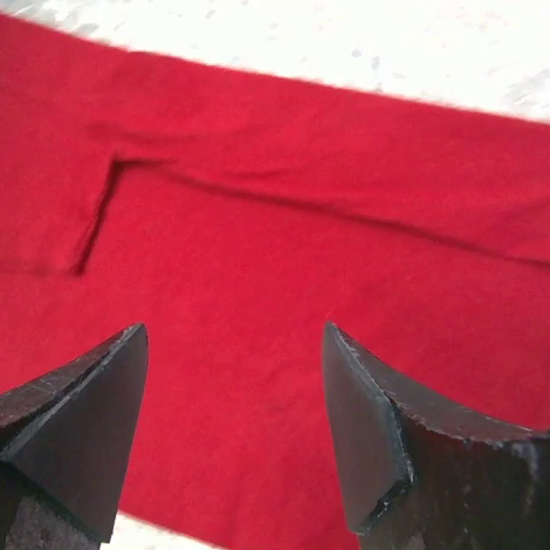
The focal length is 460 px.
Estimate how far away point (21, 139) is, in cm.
40.5
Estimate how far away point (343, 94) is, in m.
0.377
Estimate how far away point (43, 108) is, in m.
0.405
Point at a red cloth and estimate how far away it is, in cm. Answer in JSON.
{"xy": [277, 207], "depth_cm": 37.4}
